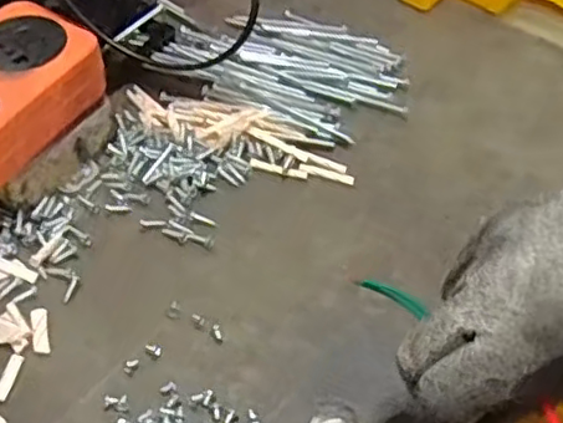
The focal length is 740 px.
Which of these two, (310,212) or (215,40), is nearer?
(310,212)

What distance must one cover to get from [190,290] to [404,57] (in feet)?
0.669

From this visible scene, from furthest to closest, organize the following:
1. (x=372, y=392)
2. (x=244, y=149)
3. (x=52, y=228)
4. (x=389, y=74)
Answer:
(x=389, y=74)
(x=244, y=149)
(x=52, y=228)
(x=372, y=392)

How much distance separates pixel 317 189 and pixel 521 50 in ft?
0.567

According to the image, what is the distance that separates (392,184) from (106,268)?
6.18 inches

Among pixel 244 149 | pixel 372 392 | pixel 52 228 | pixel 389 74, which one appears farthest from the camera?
pixel 389 74

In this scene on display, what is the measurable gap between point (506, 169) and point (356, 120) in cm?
8.7

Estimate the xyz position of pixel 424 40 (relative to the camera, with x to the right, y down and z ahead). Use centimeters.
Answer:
(8.7, -10.4, 47.3)

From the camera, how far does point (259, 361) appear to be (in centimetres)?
32.8

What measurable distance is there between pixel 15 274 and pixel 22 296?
1.4cm

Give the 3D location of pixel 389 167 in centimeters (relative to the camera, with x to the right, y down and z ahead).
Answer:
(5.8, -2.3, 41.0)

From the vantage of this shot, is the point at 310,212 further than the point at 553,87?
No

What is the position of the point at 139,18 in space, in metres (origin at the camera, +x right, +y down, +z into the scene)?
(-0.090, -0.121, 0.478)

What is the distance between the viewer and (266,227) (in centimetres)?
37.9

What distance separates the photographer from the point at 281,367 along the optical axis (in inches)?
12.88

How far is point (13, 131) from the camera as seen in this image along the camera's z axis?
337 millimetres

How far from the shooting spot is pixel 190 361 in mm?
325

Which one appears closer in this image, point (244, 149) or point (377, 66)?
point (244, 149)

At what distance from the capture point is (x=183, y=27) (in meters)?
0.470

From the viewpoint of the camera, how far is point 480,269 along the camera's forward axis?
9.86 inches

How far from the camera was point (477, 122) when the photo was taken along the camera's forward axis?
0.436 m

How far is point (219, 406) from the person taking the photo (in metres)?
0.307

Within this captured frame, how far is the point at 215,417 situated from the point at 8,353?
0.321ft
